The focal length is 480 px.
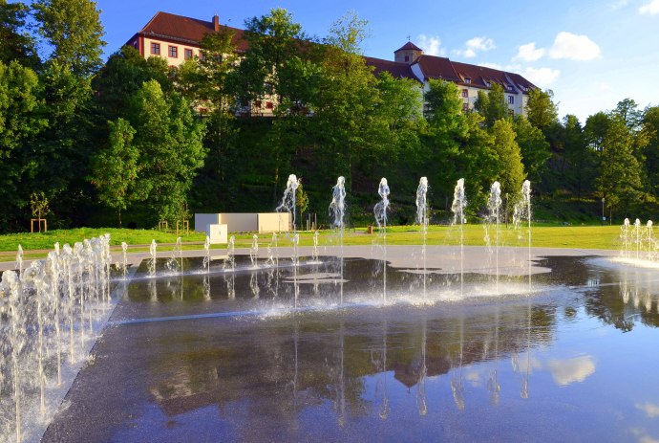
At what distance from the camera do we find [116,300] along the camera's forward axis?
11.8 metres

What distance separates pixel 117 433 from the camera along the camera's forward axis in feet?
15.4

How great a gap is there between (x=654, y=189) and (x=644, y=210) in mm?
5113

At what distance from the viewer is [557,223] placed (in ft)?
196

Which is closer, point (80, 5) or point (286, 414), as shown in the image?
point (286, 414)

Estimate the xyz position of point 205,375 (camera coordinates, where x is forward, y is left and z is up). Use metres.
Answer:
(6.41, 1.65, -2.05)

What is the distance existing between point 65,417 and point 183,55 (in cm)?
7260

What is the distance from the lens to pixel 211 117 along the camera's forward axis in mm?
51875

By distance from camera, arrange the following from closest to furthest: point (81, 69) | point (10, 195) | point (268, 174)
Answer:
point (10, 195)
point (81, 69)
point (268, 174)

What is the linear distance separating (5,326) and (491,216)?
5463 cm

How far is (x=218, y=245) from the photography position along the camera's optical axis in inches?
1125

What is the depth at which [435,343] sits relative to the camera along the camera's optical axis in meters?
7.90

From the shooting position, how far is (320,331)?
8.70m

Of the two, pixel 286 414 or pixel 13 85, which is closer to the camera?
pixel 286 414

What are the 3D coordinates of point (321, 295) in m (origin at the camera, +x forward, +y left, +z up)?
(12.45, 0.21, -1.90)

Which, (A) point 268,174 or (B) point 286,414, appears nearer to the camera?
(B) point 286,414

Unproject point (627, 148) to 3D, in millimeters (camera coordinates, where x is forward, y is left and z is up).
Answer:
(68500, -42315, 10324)

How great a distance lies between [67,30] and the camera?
45281 millimetres

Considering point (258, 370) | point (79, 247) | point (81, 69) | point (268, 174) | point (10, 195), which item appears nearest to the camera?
point (258, 370)

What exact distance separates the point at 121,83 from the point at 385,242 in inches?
1210

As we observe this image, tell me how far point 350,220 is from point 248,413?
42.0m

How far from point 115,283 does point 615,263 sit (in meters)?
18.6

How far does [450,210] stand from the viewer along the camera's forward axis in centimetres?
5600
